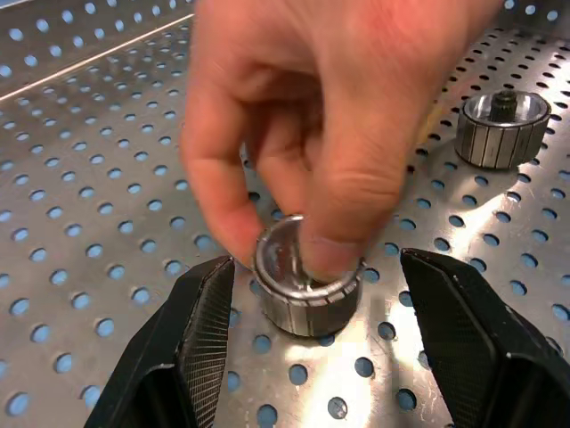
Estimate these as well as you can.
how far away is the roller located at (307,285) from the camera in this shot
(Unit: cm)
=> 11.2 cm
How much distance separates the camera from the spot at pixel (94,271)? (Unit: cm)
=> 15.6 cm
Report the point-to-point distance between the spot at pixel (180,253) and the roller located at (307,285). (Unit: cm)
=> 7.3 cm
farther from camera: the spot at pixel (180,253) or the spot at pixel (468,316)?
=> the spot at pixel (180,253)
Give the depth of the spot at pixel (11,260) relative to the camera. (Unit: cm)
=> 16.0 cm
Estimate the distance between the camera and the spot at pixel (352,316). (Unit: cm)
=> 13.0 cm
